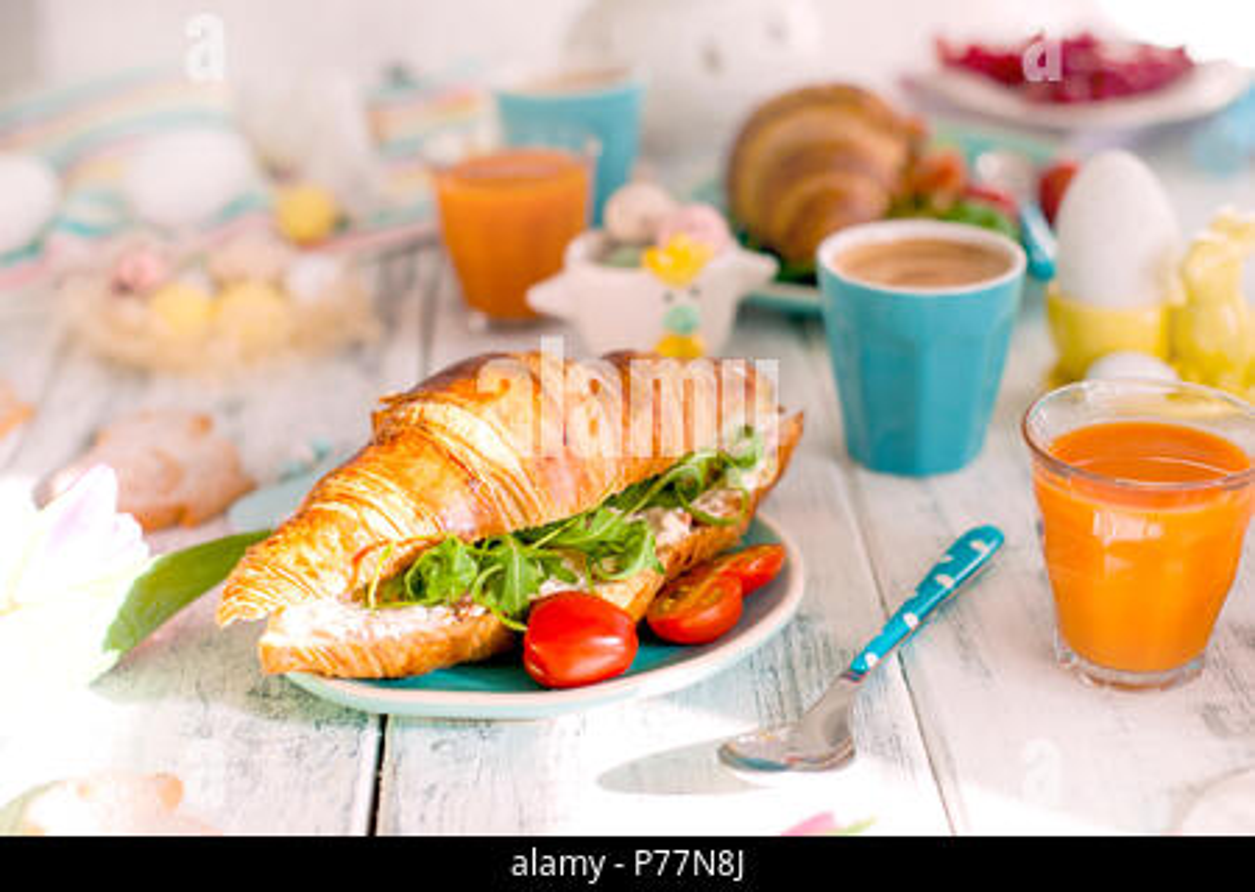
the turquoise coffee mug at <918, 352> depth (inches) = 31.7
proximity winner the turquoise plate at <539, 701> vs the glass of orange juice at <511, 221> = turquoise plate
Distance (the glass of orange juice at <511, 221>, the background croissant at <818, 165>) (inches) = 5.2
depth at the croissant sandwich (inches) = 28.1
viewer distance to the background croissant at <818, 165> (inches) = 37.4
